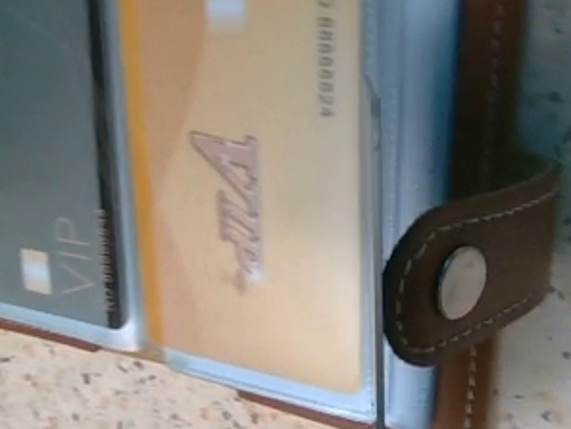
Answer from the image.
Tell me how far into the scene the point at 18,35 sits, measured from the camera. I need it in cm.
17.0 cm
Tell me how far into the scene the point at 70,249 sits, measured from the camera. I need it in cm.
17.9 cm
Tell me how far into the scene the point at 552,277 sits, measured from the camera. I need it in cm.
13.2 cm
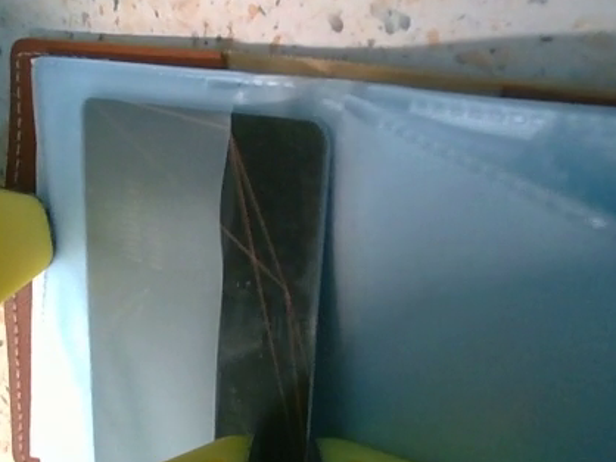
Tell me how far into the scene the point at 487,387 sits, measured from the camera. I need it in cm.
7.3 cm
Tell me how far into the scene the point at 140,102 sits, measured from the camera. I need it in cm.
9.7 cm
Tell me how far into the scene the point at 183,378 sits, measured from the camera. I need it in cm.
10.0 cm
